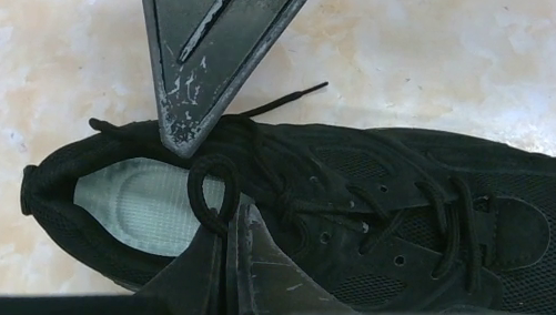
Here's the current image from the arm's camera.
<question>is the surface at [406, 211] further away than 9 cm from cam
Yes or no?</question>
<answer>Yes.</answer>
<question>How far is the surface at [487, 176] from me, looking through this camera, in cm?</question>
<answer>The z-distance from the camera to the surface at [487, 176] is 20.8 cm.</answer>
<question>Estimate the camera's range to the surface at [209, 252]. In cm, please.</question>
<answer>The camera sees the surface at [209, 252] at a depth of 10.1 cm.</answer>
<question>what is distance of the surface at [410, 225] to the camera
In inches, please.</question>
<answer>Looking through the camera, the surface at [410, 225] is about 7.5 in away.</answer>
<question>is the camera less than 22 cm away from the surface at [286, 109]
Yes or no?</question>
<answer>No.</answer>
